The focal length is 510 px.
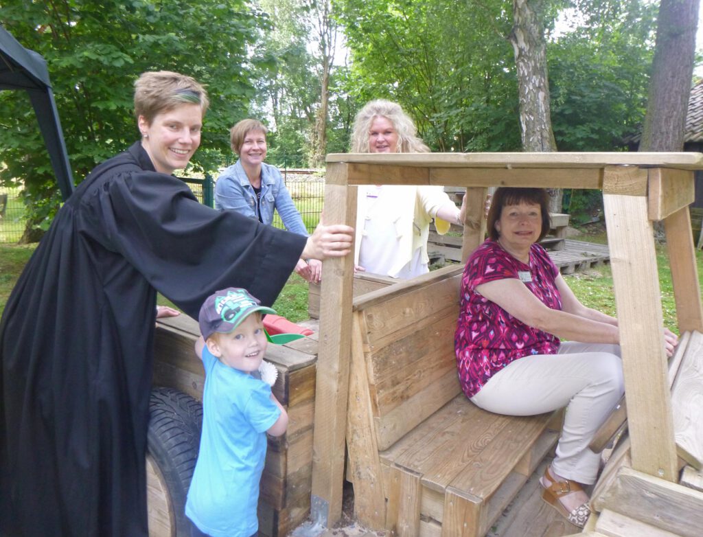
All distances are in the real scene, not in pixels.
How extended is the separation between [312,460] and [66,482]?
0.89 meters

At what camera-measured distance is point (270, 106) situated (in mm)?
41719

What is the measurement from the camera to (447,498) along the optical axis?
5.64ft

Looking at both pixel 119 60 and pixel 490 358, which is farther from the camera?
pixel 119 60

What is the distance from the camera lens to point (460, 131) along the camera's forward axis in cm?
1670

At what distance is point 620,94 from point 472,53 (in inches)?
181

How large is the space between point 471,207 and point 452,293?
605 millimetres

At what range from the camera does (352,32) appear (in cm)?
1900

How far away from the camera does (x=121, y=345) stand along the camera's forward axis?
1.88m

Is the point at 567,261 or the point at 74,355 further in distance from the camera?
the point at 567,261

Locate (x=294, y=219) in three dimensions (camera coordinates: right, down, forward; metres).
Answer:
(-0.44, -0.38, 3.97)

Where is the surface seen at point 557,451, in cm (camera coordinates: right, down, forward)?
(86, 76, 214)

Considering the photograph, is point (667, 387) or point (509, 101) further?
point (509, 101)

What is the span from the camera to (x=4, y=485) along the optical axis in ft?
6.90

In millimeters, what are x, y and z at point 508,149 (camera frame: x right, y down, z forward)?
(4760, -3614, 15578)

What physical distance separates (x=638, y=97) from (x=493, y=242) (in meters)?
15.1

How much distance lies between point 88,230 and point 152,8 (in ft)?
16.3

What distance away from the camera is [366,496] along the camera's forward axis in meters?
1.92

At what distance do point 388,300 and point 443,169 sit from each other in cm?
67

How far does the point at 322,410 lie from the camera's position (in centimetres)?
191

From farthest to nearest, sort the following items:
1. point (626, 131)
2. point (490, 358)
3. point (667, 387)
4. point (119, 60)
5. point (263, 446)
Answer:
1. point (626, 131)
2. point (119, 60)
3. point (490, 358)
4. point (263, 446)
5. point (667, 387)

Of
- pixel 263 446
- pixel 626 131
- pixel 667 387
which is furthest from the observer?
pixel 626 131

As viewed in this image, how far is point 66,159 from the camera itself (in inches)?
155
